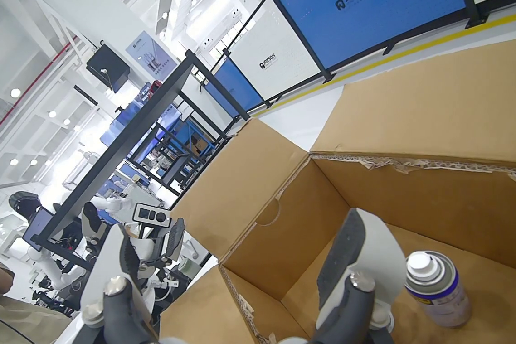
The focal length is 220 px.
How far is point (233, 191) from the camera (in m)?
0.353
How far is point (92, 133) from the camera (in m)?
4.738
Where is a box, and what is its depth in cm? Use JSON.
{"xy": [433, 146], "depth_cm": 18.5}
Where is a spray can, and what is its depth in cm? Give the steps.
Position in the image: (433, 282)
Edge pixels: (414, 297), (458, 280)
Size in pixels = √((458 − 414)² + (297 − 280)²) = 47 px
Actual size ≈ 4.0 cm
Distance from the camera = focal length × actual size ÷ size in pixels = 220 × 4.0 ÷ 47 = 18.7 cm
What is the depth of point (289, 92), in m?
3.325
